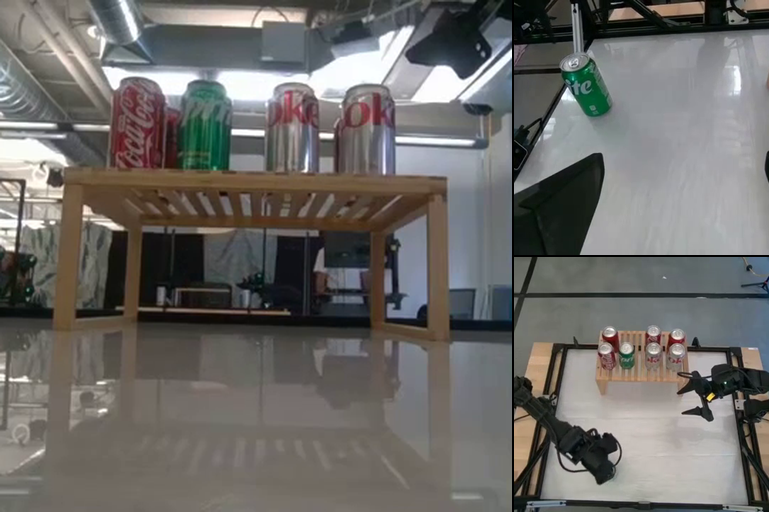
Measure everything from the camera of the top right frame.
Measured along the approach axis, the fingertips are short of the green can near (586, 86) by 12.9 in.
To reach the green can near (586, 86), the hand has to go left.
